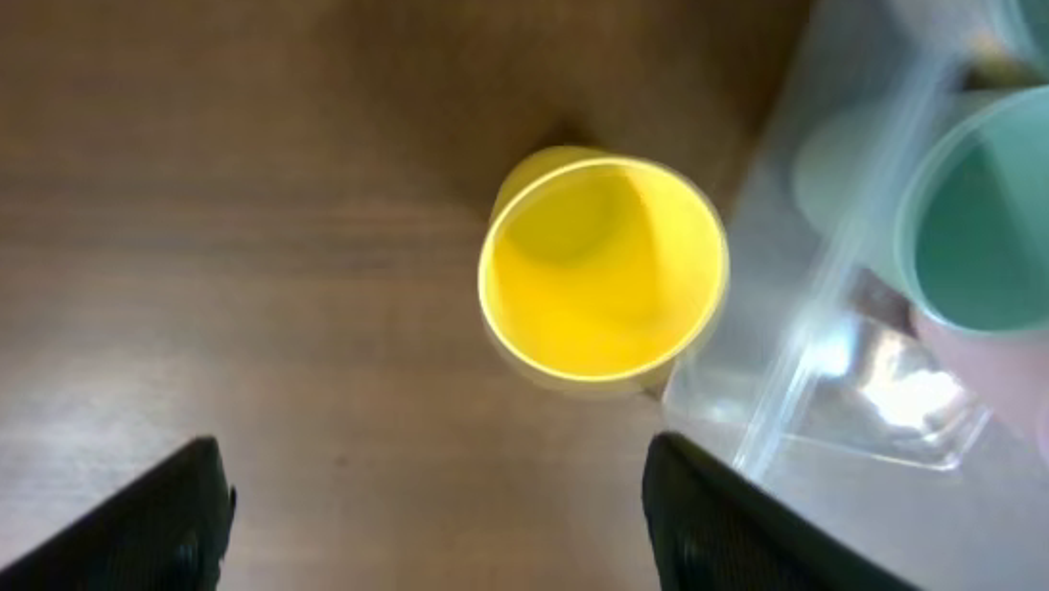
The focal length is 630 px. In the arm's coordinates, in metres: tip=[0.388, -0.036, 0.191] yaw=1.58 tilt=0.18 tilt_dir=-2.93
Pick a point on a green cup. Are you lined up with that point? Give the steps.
Green cup: at (959, 248)
Spot straight below the gripper: (459, 201)
Error right in the picture: about 0.167 m
Error up in the picture: about 0.003 m
Picture right, in the arm's axes = (cos(yaw), sin(yaw)) = (cos(1.58), sin(1.58)) = (-0.009, 1.000)
Picture up, in the arm's axes = (-sin(yaw), cos(yaw)) = (-1.000, -0.009)
Move = error right * picture right + error up * picture up = 0.167 * (-0.009, 1.000) + 0.003 * (-1.000, -0.009) = (-0.005, 0.167) m
New position = tip + move = (0.388, -0.036) + (-0.005, 0.167) = (0.383, 0.131) m
Distance to move = sqrt((-0.005)^2 + 0.167^2) = 0.167 m
Lined up (within 0.02 m)? 0.167 >= 0.02, so no
